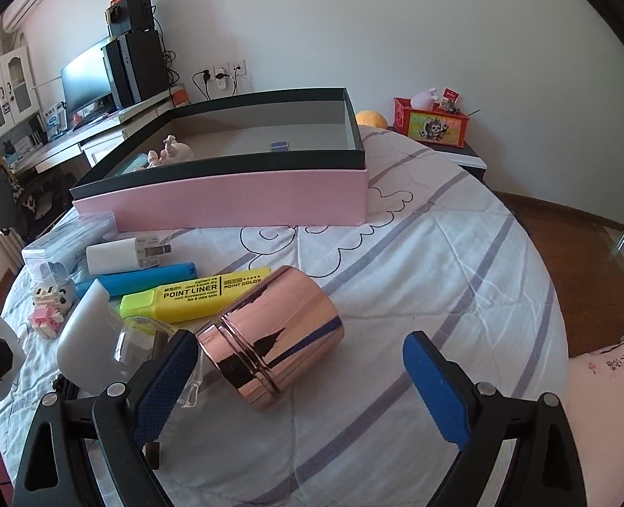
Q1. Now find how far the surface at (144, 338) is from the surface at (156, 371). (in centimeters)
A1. 3.9 centimeters.

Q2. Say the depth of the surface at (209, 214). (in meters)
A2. 0.196 meters.

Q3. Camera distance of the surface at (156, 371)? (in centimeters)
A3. 7.3 centimeters.

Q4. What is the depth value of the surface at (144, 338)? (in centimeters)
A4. 10.3 centimeters.

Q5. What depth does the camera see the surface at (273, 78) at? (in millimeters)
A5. 1117 millimeters.

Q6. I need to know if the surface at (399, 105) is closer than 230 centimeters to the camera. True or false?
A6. True.

